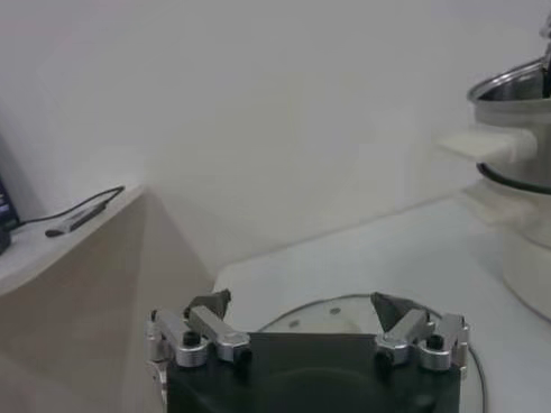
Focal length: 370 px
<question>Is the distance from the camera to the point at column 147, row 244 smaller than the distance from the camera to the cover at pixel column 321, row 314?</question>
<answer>Nope.</answer>
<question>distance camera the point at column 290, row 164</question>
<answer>The depth is 665 millimetres.</answer>
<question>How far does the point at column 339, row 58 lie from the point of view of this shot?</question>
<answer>That's 604 millimetres.</answer>
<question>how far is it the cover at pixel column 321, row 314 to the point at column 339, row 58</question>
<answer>Roughly 408 millimetres in a straight line.</answer>
